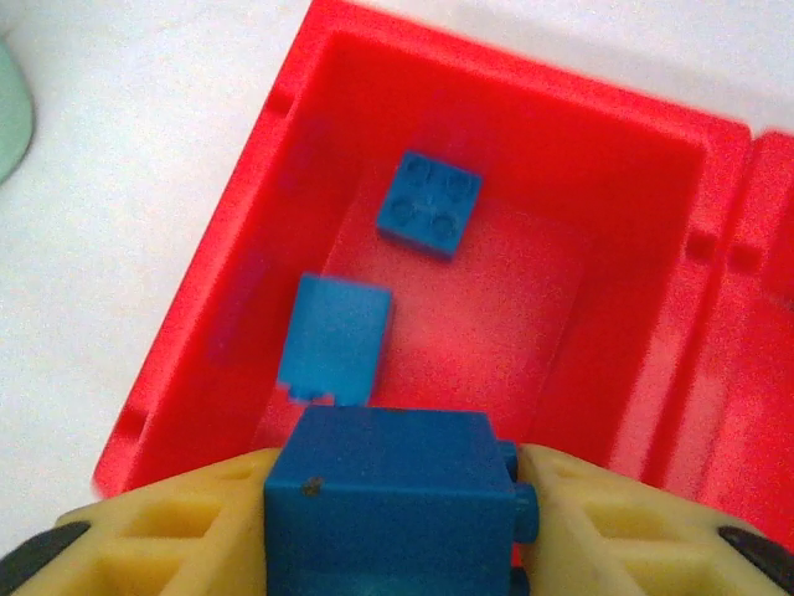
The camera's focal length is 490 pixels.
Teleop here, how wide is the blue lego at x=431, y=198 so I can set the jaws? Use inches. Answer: ~1.2 in
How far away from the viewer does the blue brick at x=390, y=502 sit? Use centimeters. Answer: ~7.1 cm
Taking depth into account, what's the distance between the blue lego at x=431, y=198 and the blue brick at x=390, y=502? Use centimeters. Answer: ~12.7 cm
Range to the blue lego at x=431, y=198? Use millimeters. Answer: ~179 mm
